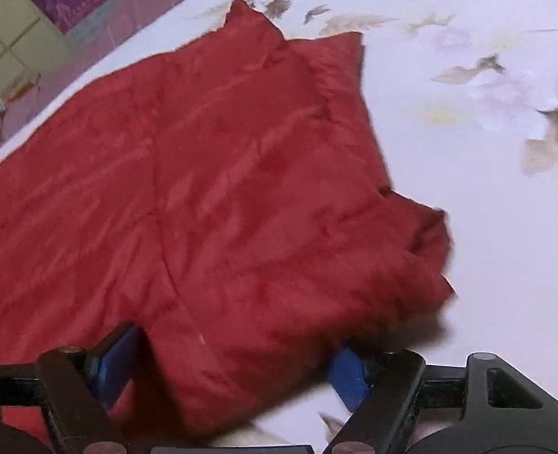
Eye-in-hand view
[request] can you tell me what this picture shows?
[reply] a piece of red cloth with a folded edge lies on a white floral-patterned surface, with the black and blue gripper fingers at the bottom of the view.
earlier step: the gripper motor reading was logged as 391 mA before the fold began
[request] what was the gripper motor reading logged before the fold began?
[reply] it was logged as 391 mA.
[request] Please identify which of the point at (460,334) and the floral bedsheet at (540,119) is nearest the camera.
[reply] Of the point at (460,334) and the floral bedsheet at (540,119), the shallower in depth is the point at (460,334).
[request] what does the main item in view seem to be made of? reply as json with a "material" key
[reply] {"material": "fabric"}
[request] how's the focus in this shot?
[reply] a bit soft and blurry
